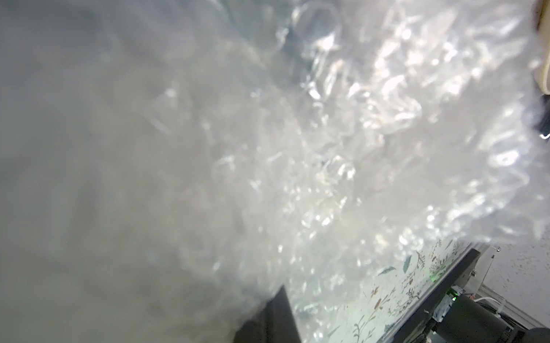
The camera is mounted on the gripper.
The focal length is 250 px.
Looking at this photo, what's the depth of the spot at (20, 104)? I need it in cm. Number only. 4.4
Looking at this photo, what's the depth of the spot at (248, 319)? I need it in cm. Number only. 7.5
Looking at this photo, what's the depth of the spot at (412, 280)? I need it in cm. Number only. 26.3
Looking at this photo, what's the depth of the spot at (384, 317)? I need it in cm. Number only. 25.1
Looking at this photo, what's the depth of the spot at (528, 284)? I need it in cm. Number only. 55.9
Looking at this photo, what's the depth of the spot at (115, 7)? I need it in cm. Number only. 4.5
